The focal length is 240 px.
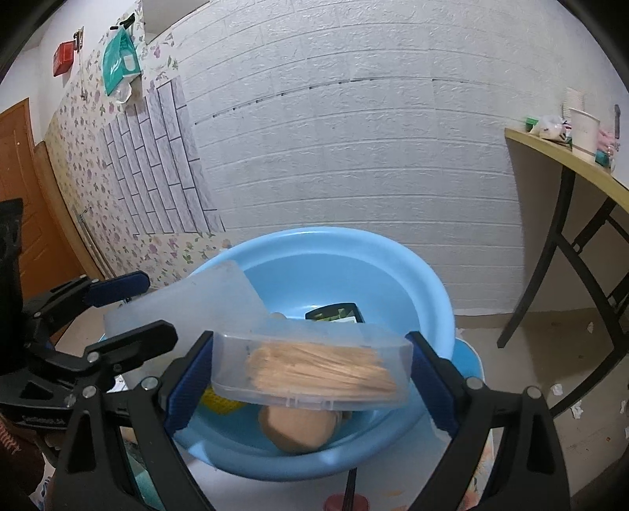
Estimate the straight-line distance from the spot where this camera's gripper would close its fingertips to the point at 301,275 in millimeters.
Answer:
167

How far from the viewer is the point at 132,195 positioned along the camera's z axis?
2.818 ft

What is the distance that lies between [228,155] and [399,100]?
0.51 meters

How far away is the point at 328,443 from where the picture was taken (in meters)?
0.10

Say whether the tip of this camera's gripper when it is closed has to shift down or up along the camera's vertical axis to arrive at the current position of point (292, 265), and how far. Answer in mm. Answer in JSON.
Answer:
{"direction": "up", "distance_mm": 34}

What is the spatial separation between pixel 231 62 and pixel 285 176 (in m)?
0.39

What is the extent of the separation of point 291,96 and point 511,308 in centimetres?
104.0

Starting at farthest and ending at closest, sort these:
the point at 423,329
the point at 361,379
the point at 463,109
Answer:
the point at 463,109
the point at 423,329
the point at 361,379

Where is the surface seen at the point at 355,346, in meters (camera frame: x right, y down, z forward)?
(0.017, 0.034, 0.095)

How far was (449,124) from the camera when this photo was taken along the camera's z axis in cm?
45.1

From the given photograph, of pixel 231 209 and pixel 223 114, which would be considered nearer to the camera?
pixel 223 114

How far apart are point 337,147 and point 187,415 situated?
0.63m

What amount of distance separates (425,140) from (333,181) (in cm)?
27.3

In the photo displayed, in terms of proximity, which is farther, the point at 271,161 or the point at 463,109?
the point at 271,161

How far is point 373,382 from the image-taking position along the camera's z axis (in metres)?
0.09

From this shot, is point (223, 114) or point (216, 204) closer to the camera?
point (223, 114)

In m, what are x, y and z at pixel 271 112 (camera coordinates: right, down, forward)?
(-0.110, -0.400, 0.550)

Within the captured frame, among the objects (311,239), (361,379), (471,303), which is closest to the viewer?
(361,379)

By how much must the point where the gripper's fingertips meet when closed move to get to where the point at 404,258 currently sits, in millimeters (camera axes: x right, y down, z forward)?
(84, -41, 87)

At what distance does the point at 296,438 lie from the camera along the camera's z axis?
9.8 centimetres

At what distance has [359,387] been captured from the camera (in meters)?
0.09

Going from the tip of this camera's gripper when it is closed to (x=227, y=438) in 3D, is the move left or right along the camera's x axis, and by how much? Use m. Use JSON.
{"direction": "left", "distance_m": 0.056}

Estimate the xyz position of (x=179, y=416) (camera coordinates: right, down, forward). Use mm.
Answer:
(-47, 53, 63)

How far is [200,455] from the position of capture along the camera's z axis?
90 millimetres

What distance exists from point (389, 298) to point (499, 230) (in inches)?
23.40

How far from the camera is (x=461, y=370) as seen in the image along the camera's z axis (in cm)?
19.7

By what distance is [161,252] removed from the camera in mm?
1031
